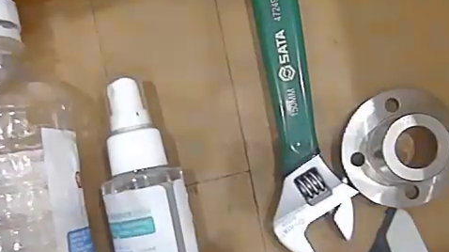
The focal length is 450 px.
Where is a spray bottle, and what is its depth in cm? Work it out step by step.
Location: (146, 243)
Edges: (110, 233), (192, 216)
Size in pixels = √((192 - 110)² + (233 - 216)²) = 84 px
Physical size ≈ 3.7 cm
Distance = focal length × physical size / size in pixels = 450 × 3.7 / 84 = 19.8 cm
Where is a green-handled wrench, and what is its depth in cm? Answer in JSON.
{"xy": [290, 103], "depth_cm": 21.4}
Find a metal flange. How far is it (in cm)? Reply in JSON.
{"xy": [399, 149], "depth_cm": 21.7}
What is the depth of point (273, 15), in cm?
21.4
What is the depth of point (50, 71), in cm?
24.0
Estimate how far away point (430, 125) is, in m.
0.210
